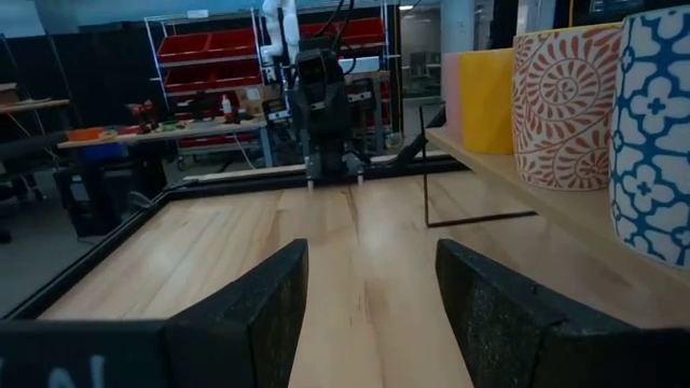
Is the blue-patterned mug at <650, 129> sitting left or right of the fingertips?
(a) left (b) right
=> b
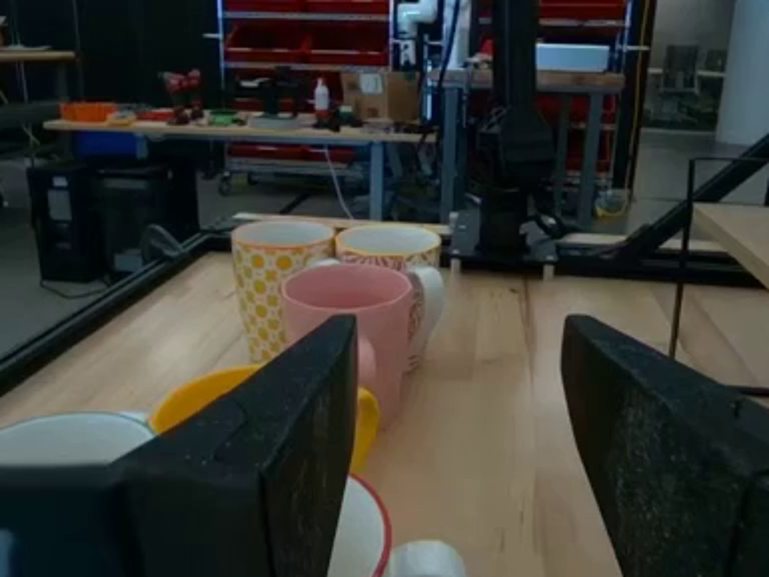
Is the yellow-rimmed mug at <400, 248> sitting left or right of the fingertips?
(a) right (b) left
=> b
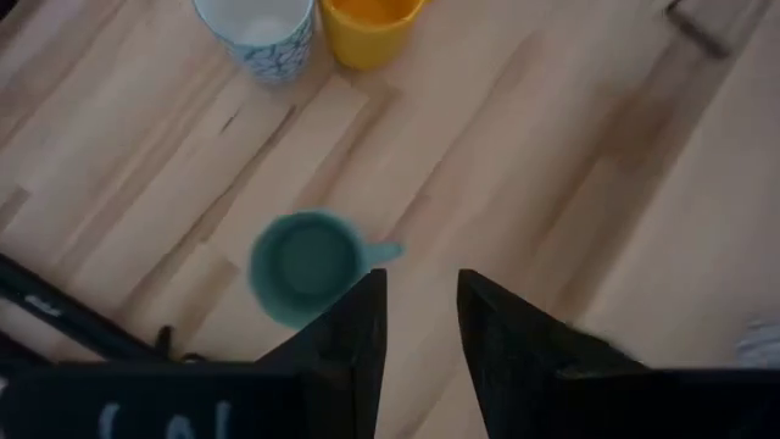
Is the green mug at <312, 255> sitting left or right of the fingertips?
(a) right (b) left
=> b
